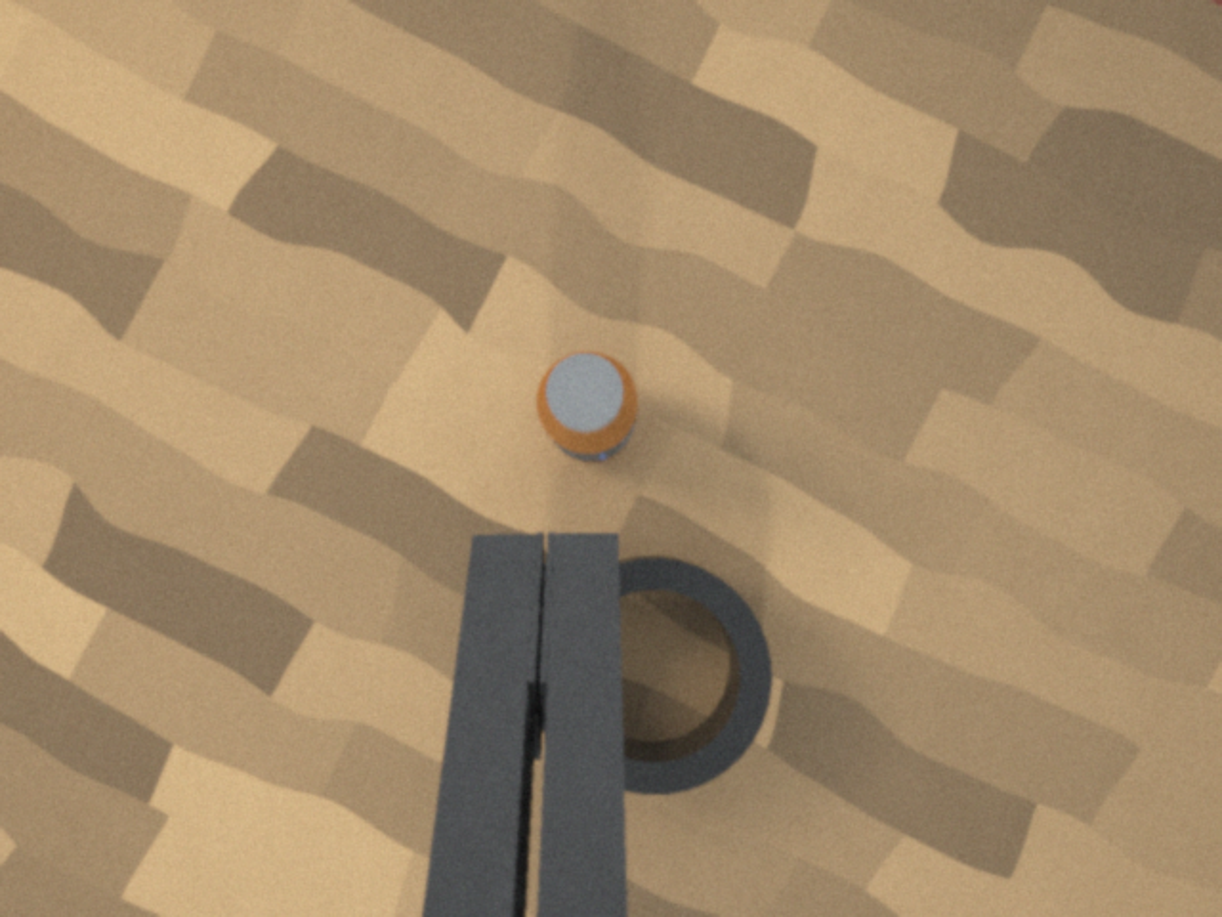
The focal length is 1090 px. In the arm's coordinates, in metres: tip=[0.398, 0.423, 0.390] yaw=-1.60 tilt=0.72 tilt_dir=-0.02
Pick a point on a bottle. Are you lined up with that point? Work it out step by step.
Bottle: pixel (589, 405)
Spot straight below the gripper: (595, 541)
Error right in the picture ≈ 0.000 m
Error up in the picture ≈ 0.054 m
Picture right, in the arm's axes = (cos(yaw), sin(yaw)) = (cos(-1.60), sin(-1.60)) = (-0.029, -1.000)
Picture up, in the arm's axes = (-sin(yaw), cos(yaw)) = (1.000, -0.029)
Move = error right · picture right + error up · picture up = 0.000 · (-0.029, -1.000) + 0.054 · (1.000, -0.029) = (0.054, -0.002) m
Target = tip + move = (0.398, 0.423) + (0.054, -0.002) = (0.452, 0.421) m
Length of the move = √(0.054² + (-0.002)²) = 0.054 m
Lined up (within 0.02 m)? 0.054 ≥ 0.02, so no
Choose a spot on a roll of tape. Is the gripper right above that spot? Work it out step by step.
Roll of tape: pixel (737, 698)
Spot straight below the gripper: (595, 541)
Error right in the picture ≈ 0.063 m
Error up in the picture ≈ -0.069 m
Picture right, in the arm's axes = (cos(yaw), sin(yaw)) = (cos(-1.60), sin(-1.60)) = (-0.029, -1.000)
Picture up, in the arm's axes = (-sin(yaw), cos(yaw)) = (1.000, -0.029)
Move = error right · picture right + error up · picture up = 0.063 · (-0.029, -1.000) + (-0.069) · (1.000, -0.029) = (-0.071, -0.061) m
Target = tip + move = (0.398, 0.423) + (-0.071, -0.061) = (0.327, 0.362) m
Length of the move = √((-0.071)² + (-0.061)²) = 0.094 m
Lined up (within 0.02 m)? 0.094 ≥ 0.02, so no
